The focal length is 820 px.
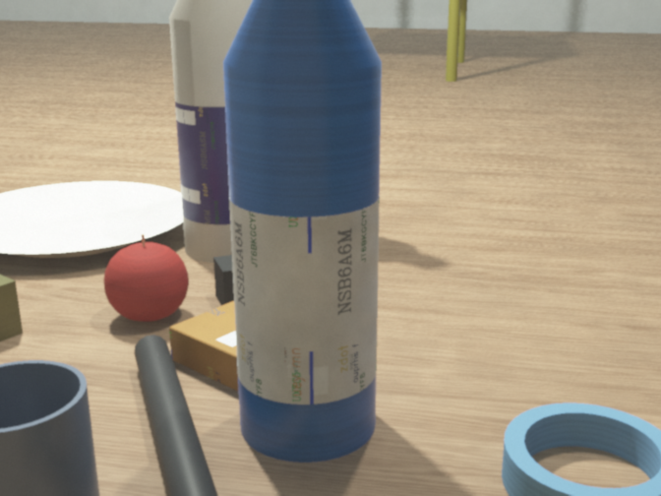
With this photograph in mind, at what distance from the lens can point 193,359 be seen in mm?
600

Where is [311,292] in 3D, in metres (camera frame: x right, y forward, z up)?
(-0.011, 0.456, -0.025)

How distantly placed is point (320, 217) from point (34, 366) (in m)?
0.17

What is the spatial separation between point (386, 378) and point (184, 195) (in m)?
0.32

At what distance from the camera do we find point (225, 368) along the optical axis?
0.58 metres

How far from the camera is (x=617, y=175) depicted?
1134 mm

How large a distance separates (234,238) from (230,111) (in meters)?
0.07

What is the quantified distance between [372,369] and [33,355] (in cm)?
28.2

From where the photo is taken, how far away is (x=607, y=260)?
81.7cm

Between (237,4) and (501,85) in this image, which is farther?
(501,85)

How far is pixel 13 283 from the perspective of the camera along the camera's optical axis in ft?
2.13

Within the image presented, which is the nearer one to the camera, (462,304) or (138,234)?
(462,304)

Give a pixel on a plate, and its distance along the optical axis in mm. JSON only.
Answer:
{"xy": [65, 218], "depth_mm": 939}

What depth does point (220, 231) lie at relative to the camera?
2.636ft

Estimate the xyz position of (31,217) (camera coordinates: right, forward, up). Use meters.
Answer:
(-0.342, 0.945, 0.035)

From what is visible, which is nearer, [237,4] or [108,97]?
[237,4]

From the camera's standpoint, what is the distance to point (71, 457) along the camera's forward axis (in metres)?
0.40

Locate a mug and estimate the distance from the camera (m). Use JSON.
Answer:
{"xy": [22, 450], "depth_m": 0.380}

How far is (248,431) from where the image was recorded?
509 millimetres
